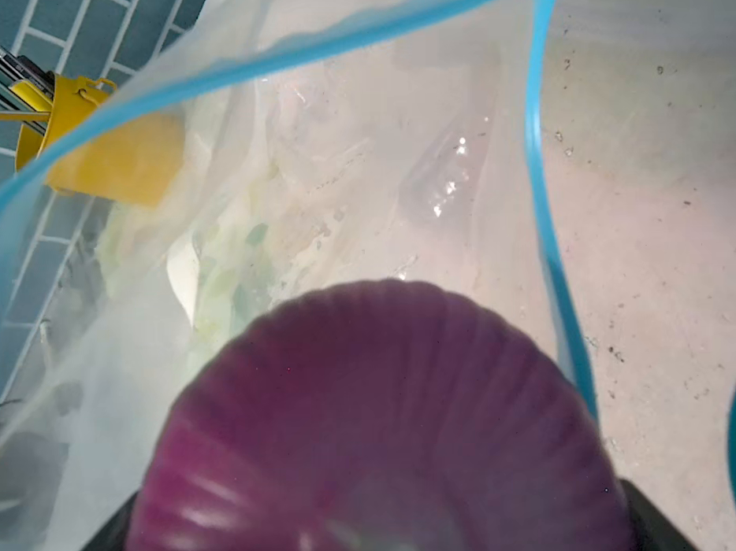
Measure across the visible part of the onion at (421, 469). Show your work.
Physical span ≈ 6.3 cm
Edges: (149, 469), (611, 469)
Apparent span = 611 − 149 = 462 px
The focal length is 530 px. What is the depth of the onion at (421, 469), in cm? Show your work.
Distance = focal length × physical span ÷ apparent span = 530 × 6.3 ÷ 462 = 7.2 cm
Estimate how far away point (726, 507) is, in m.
0.183
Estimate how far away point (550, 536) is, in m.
0.067
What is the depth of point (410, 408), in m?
0.071
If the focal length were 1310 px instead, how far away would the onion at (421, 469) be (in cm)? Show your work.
Distance = focal length × physical span ÷ apparent span = 1310 × 6.3 ÷ 462 = 17.9 cm
